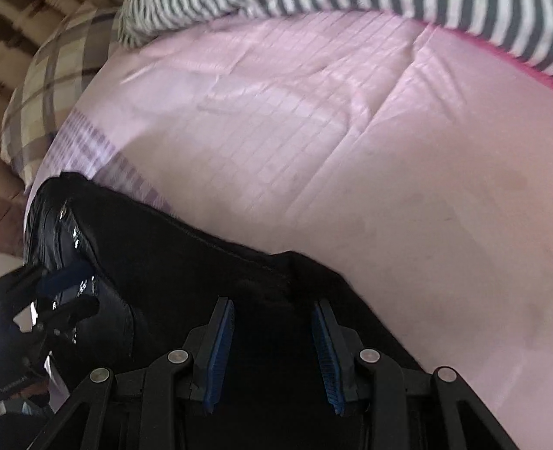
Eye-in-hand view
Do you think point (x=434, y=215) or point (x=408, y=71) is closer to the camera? point (x=434, y=215)
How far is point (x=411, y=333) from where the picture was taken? 10.6 centimetres
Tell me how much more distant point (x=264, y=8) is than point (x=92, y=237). 7.9 centimetres
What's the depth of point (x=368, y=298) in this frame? 12.0 centimetres
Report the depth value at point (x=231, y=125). 19.6 centimetres
